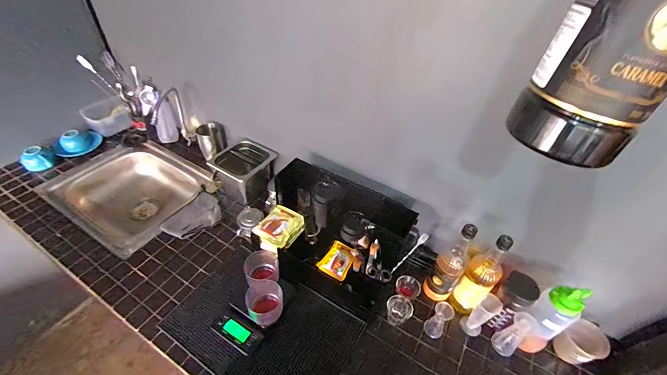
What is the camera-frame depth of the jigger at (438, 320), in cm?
76.4
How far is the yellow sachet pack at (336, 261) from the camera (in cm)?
81.8
